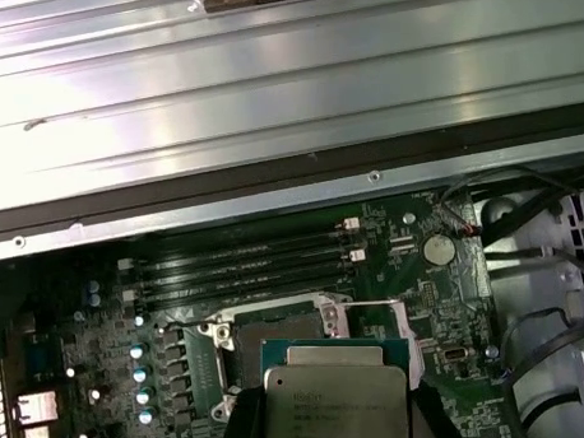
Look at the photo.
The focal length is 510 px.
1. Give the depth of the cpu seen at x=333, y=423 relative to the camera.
0.15 metres.
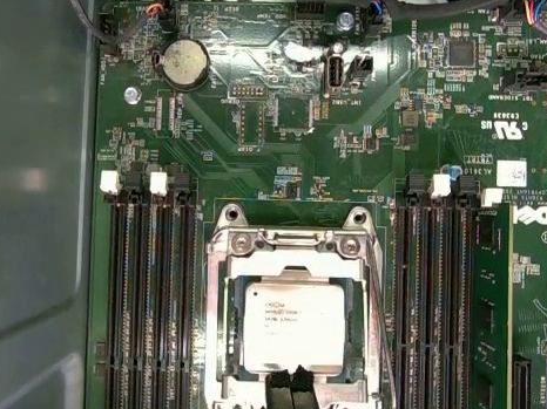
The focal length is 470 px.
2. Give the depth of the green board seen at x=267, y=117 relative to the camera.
0.21 metres.
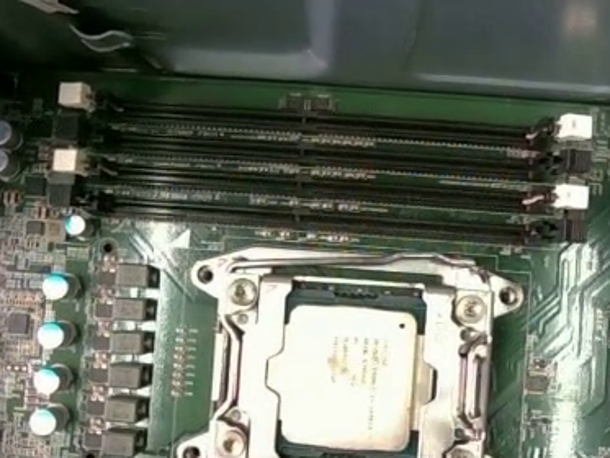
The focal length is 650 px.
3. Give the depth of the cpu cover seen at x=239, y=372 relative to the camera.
0.19 metres.
